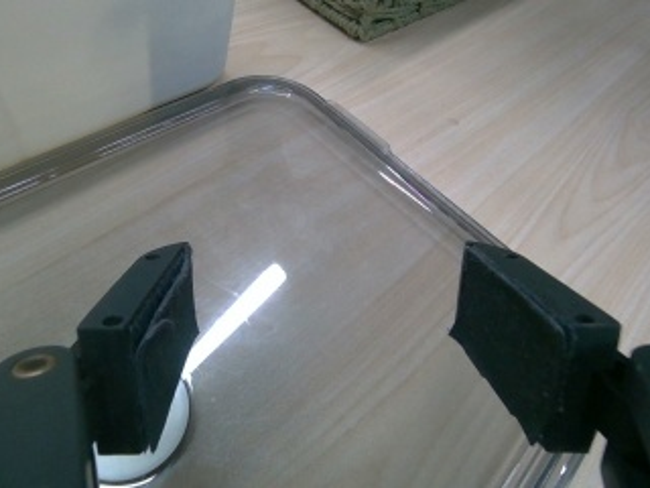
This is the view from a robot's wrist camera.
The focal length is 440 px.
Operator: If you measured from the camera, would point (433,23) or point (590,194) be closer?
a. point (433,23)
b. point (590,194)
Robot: b.
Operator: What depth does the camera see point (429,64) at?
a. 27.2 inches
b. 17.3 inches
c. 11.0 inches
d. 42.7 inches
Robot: c.
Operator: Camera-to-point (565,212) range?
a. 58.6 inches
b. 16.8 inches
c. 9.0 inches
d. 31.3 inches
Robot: c.
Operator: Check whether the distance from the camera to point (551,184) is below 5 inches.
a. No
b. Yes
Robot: a.
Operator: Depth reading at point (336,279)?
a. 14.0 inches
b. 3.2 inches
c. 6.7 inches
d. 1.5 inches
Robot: c.
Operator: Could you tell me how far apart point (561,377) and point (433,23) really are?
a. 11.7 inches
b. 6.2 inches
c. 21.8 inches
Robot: a.
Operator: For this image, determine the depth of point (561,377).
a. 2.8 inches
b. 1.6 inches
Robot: a.
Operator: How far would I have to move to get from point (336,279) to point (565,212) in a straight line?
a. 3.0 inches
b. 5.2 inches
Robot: b.
